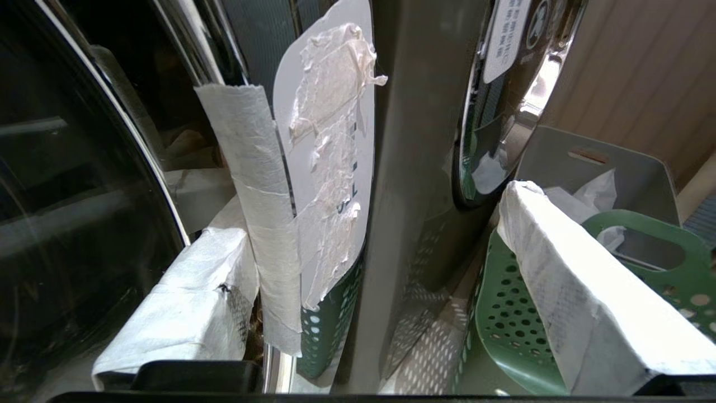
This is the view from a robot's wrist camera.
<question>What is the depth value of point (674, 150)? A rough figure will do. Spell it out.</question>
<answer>Sixty-seven centimetres.</answer>
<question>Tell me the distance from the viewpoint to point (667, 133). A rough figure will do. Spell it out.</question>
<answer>Sixty-six centimetres.</answer>
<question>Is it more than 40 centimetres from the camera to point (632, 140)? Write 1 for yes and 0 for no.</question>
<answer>1</answer>
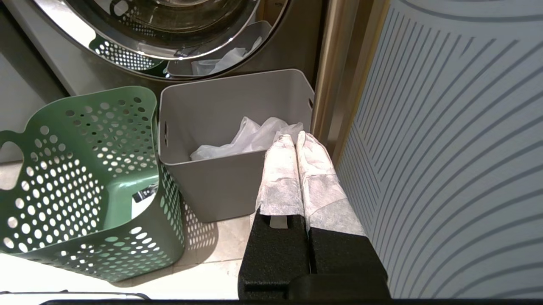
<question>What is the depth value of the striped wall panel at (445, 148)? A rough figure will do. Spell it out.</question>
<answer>Twenty-two centimetres.</answer>
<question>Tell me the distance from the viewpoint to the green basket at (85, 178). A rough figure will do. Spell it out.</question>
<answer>Seventy-three centimetres.</answer>
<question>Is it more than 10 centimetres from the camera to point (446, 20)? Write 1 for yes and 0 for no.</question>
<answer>1</answer>
